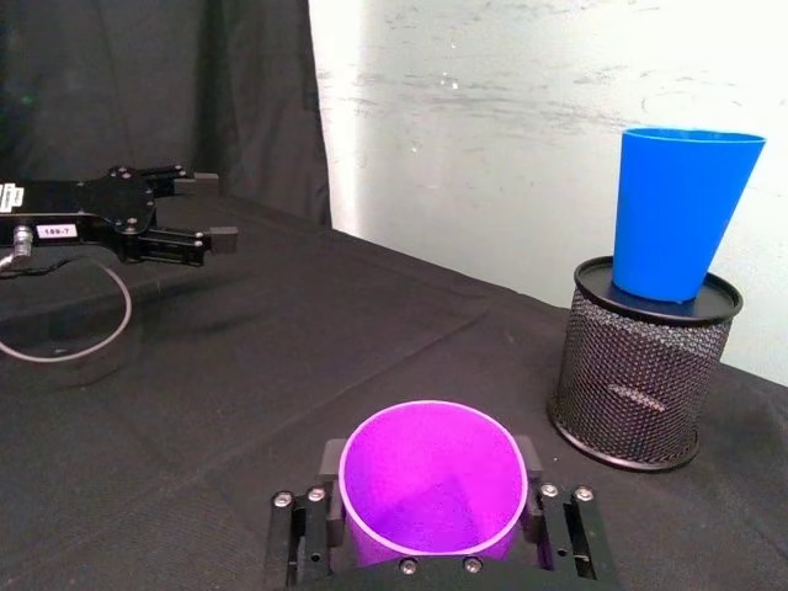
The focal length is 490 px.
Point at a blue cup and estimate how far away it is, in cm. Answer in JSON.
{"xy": [685, 177], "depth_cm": 22.2}
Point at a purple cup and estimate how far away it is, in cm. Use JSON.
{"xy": [434, 479], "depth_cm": 16.6}
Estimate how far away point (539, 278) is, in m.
0.806
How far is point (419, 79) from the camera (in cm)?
85.1
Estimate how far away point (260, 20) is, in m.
0.832
